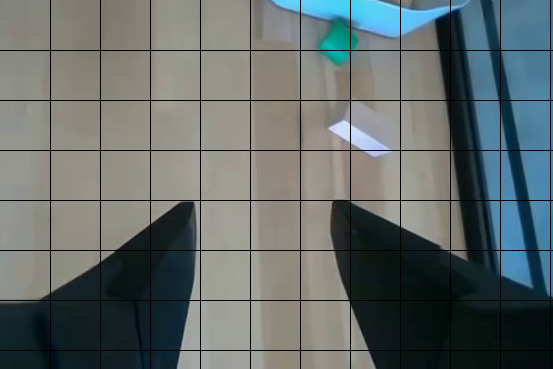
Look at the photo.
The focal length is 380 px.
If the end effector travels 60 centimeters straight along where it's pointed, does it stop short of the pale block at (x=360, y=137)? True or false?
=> false
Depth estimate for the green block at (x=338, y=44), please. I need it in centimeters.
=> 39.5 centimeters
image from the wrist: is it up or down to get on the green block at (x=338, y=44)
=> up
